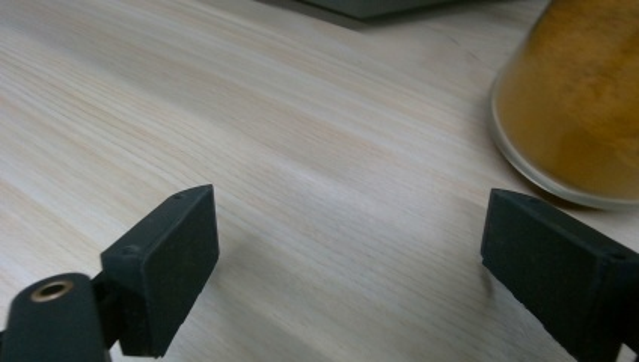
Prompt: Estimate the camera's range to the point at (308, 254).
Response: 119 mm, roughly.

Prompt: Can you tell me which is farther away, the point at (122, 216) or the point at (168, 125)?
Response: The point at (168, 125), it's more distant.

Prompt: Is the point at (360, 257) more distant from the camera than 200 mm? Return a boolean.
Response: false

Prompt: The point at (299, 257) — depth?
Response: Maybe 118 mm.

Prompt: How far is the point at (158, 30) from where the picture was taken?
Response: The camera is 187 mm from the point at (158, 30).

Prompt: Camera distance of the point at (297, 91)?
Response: I'd estimate 163 mm.

